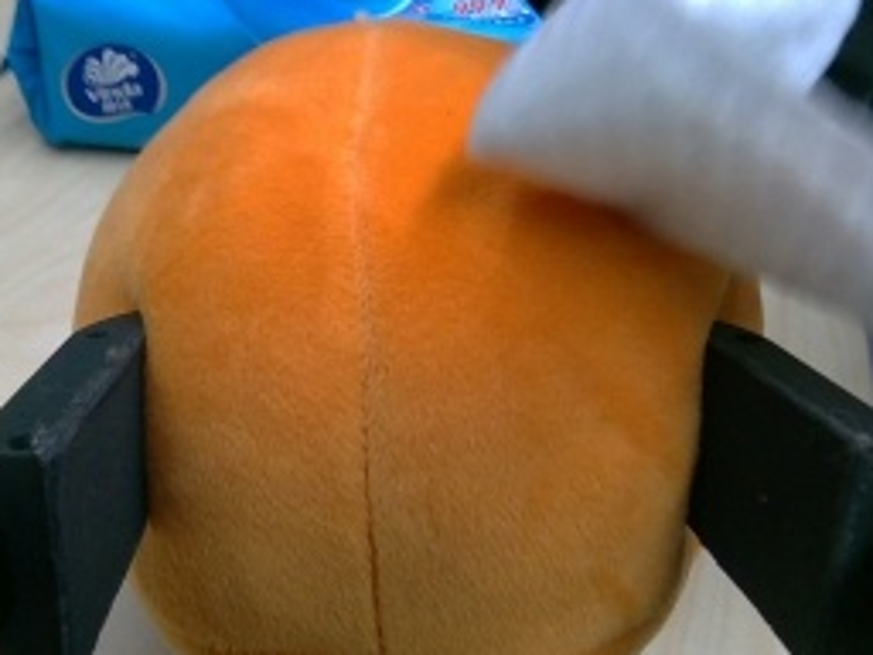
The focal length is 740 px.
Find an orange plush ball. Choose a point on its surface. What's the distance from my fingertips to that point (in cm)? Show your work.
Where the fingertips would meet: at (411, 349), depth: about 11.2 cm
Orange plush ball: at (390, 394), depth: about 7.3 cm
Forward = object depth - fingertip depth = 7.3 - 11.2 = -3.9 cm
Right of the fingertips: about -0.6 cm
Down from the fingertips: about 0.2 cm
Total distance = sqrt(forward^2 + right^2 + down^2) = sqrt((-3.9)^2 + (-0.6)^2 + 0.2^2) = 4.0 cm
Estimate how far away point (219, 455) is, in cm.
7.7
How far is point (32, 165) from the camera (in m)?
0.28
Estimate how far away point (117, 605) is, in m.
0.16
